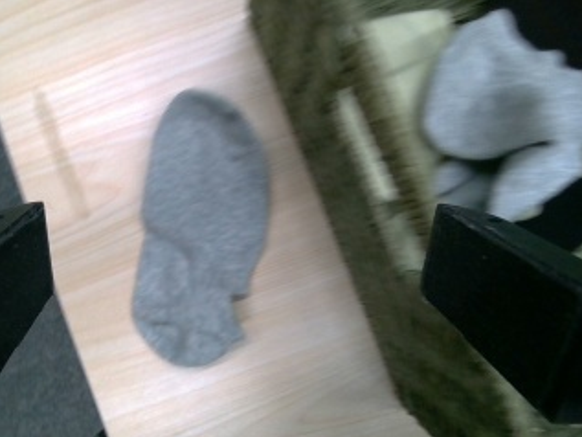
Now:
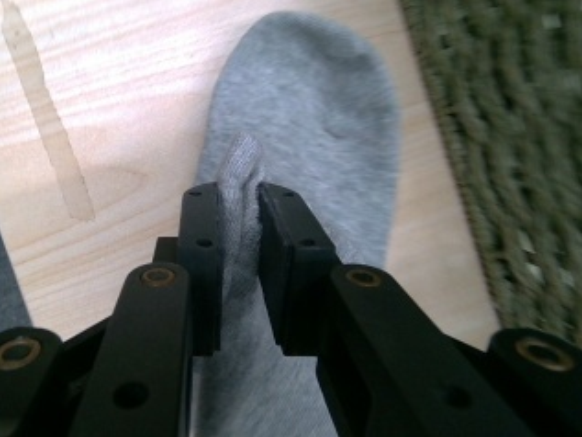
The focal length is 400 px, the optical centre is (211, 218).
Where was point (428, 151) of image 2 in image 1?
[296, 165]
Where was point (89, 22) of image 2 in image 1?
[84, 100]
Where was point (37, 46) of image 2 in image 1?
[54, 116]
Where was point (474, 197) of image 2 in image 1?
[322, 192]
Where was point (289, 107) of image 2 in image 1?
[200, 143]
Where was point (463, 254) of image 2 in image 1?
[323, 230]
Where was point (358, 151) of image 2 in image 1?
[245, 167]
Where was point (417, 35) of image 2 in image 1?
[281, 95]
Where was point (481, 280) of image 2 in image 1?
[337, 247]
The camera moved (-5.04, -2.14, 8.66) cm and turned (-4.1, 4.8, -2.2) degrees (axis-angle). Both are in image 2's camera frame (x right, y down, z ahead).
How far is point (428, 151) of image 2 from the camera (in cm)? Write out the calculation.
Same point in image 1: (296, 165)
Lens distortion: small
With the camera's turn undone = (296, 165) rotated by (4.1, -4.8, 2.2) degrees = (265, 139)
Shift in x = 265 − 428 = -163 px
Pixels from centre = 265 − 211 = 54 px
Depth = (focal length × move right − pixels from centre × move ahead) ÷ shift = (400 × (-5.04) − 54 × 8.66) ÷ (-163) = (-2016 − 467.64) ÷ (-163) = -2483.64 ÷ (-163) = 15.2 cm
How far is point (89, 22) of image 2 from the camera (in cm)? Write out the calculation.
Same point in image 1: (84, 100)
Lens distortion: small
With the camera's turn undone = (84, 100) rotated by (4.1, -4.8, 2.2) degrees = (48, 58)
Shift in x = 48 − 89 = -41 px
Pixels from centre = 48 − 211 = -163 px
Depth = (focal length × move right − pixels from centre × move ahead) ÷ shift = (400 × (-5.04) − (-163) × 8.66) ÷ (-41) = (-2016 − (-1411.58)) ÷ (-41) = -604.42 ÷ (-41) = 14.7 cm
